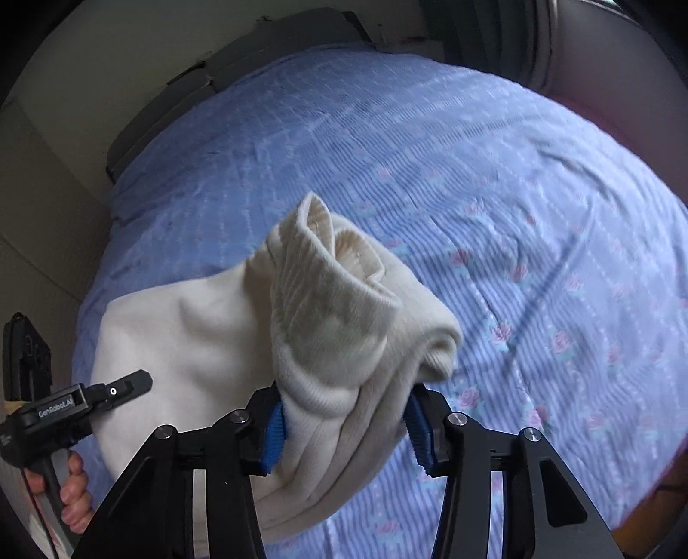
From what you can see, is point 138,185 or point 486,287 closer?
point 486,287

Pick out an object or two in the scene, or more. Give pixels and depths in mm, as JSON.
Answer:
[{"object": "cream-white knitted pants", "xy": [344, 344], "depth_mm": 91}]

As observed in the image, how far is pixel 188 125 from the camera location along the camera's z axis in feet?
3.03

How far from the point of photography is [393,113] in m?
0.40

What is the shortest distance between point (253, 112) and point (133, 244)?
606 millimetres

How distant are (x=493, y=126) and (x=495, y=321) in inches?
12.47

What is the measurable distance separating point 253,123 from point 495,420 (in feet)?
2.89

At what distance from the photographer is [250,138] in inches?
22.74

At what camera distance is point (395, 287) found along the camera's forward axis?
10.0cm

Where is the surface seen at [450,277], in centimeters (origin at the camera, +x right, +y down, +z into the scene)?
(9.5, -1.6, 22.5)

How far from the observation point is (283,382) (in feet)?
0.30

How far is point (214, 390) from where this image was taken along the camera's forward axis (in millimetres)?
138

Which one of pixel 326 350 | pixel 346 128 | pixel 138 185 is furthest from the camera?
pixel 138 185

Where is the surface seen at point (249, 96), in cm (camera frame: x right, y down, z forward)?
(-42.2, -87.5, 86.0)

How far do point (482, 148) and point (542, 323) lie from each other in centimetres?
24.5

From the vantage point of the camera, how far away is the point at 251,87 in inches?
34.63

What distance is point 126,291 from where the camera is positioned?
18.69 inches

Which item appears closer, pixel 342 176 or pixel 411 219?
pixel 411 219
